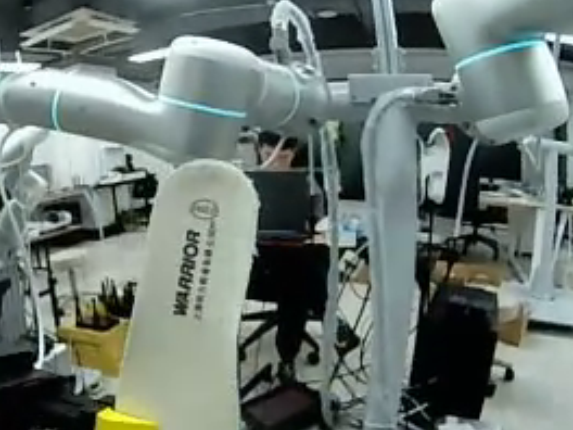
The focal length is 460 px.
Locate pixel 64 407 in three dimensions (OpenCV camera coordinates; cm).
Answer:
(-14.1, 12.0, 24.9)

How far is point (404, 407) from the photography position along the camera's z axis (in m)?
1.278

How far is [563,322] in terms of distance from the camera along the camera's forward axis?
2780 millimetres

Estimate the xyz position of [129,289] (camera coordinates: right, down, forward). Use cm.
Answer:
(-85.9, 40.0, 238.3)

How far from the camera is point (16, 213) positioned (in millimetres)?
1630

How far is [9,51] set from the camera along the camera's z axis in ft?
15.378

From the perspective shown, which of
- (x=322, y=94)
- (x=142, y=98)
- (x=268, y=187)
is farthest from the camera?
(x=268, y=187)

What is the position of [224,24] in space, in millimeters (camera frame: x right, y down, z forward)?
(-640, -2405, 5390)

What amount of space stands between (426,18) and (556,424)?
4.363 meters

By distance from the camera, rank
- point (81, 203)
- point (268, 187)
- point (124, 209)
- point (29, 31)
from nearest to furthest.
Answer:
point (268, 187)
point (29, 31)
point (81, 203)
point (124, 209)

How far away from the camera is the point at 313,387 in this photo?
140.8 centimetres

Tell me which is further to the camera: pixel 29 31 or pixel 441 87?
pixel 29 31

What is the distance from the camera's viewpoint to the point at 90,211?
18.947 feet

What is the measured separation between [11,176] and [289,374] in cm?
148.1

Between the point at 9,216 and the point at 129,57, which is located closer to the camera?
the point at 9,216

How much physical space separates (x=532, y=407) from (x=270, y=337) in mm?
1484

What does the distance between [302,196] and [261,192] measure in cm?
14.9

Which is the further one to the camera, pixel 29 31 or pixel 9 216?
pixel 29 31

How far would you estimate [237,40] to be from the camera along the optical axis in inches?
213.57

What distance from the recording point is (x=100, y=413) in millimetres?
244

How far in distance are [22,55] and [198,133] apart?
5740mm

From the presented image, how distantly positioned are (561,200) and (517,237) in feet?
4.321

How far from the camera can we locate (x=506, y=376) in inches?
84.35
